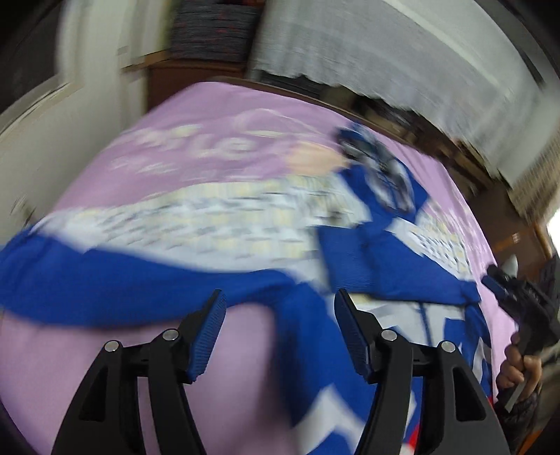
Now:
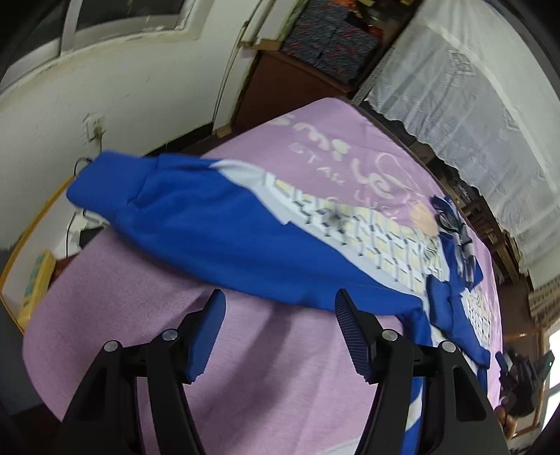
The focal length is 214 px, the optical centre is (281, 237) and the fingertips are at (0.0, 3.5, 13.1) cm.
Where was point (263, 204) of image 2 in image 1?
[68, 243]
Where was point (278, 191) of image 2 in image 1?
[80, 223]
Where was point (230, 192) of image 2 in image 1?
[47, 245]
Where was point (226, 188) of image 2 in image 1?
[44, 244]
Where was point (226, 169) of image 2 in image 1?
[42, 228]
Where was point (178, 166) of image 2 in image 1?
[15, 245]
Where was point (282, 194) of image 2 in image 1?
[88, 222]
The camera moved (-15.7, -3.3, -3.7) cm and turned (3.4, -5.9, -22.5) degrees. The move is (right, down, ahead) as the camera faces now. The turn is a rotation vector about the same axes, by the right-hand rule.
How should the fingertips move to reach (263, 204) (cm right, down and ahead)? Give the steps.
Same point in image 1: (68, 243)
Lens distortion: too large to triangulate
Depth by eye ≈ 18.3 cm
Right of the camera = (x - centre x) × depth / focal length = (263 - 281) × 18.3 / 214 = -1.5 cm
Down from the camera = (y - centre y) × depth / focal length = (204 - 237) × 18.3 / 214 = -2.8 cm
From the fingertips = (right, down, depth) - fingertips = (-1.5, -2.8, 18.3) - (0.0, 3.5, 13.1) = (-1.5, -6.3, 5.2) cm
Is that point where the fingertips would close? no
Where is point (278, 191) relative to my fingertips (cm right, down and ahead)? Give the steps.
Same point in image 1: (80, 223)
Lens distortion: too large to triangulate
Depth by eye ≈ 19.7 cm
Right of the camera = (x - centre x) × depth / focal length = (278 - 281) × 19.7 / 214 = -0.3 cm
Down from the camera = (y - centre y) × depth / focal length = (191 - 237) × 19.7 / 214 = -4.2 cm
From the fingertips = (right, down, depth) - fingertips = (-0.3, -4.2, 19.7) - (0.0, 3.5, 13.1) = (-0.3, -7.7, 6.6) cm
Is that point where the fingertips would close? no
